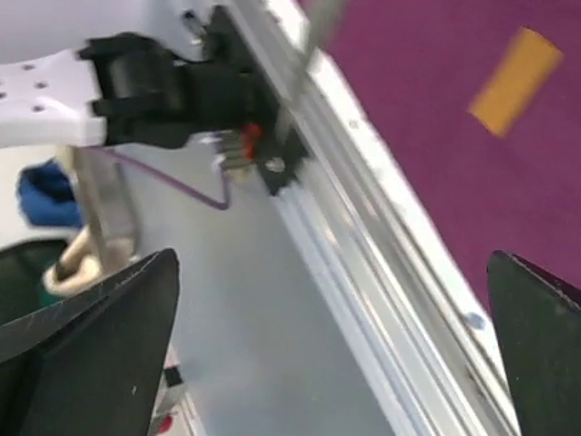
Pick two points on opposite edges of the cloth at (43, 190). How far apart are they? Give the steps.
Actual size ≈ 23.3 cm
Opposite edges: (35, 166), (55, 226)
Apparent size = √((55 - 35)² + (226 - 166)²) = 63 px
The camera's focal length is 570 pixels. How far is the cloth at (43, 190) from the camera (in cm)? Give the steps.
Distance = focal length × actual size / apparent size = 570 × 23.3 / 63 = 210.8 cm
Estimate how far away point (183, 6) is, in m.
0.634
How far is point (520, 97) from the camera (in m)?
0.305
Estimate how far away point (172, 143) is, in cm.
48.1
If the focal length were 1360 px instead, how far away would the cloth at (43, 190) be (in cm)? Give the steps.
Distance = focal length × actual size / apparent size = 1360 × 23.3 / 63 = 503.0 cm
